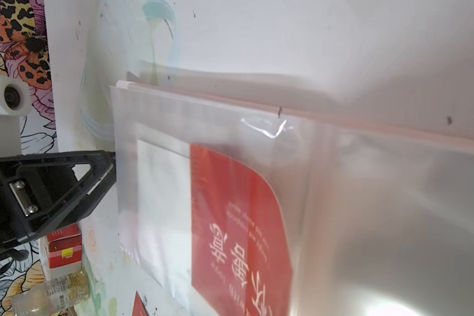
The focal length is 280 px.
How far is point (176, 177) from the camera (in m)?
0.19
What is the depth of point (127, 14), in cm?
25.4
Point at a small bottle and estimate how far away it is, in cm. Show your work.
Pixel: (50, 295)
Endpoints: (45, 282), (56, 312)
Size in pixels = sqrt((56 - 45)^2 + (312 - 282)^2) = 32 px
Real size ≈ 4.9 cm
Distance from the camera = focal length * real size / size in pixels = 280 * 4.9 / 32 = 42.9 cm
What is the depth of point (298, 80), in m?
0.13
